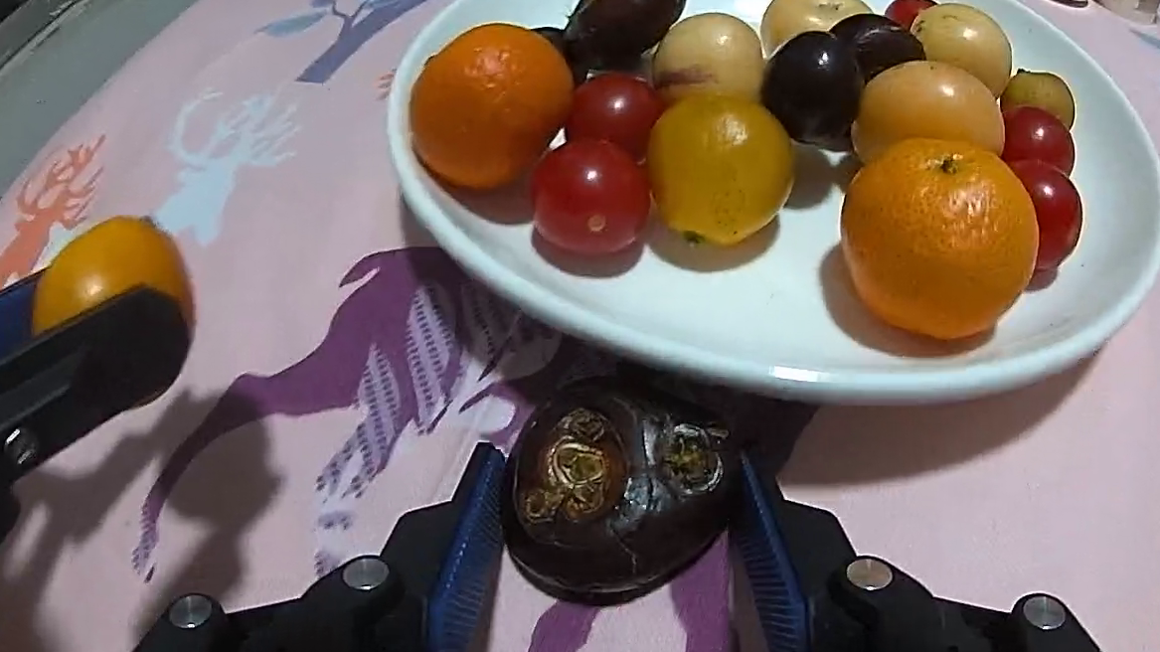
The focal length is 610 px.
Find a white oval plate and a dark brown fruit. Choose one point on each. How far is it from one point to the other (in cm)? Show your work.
White oval plate: pixel (767, 314), depth ~ 14.3 cm
Dark brown fruit: pixel (624, 476), depth ~ 10.6 cm
Offset across the image ~ 4.4 cm
Depth offset = 14.3 - 10.6 = 3.7 cm
Straight-line distance = sqrt(offset across the image**2 + depth offset**2) = sqrt(4.4**2 + 3.7**2) = 5.7 cm
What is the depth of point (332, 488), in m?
0.13
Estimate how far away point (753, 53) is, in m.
0.16
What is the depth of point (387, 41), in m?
0.27
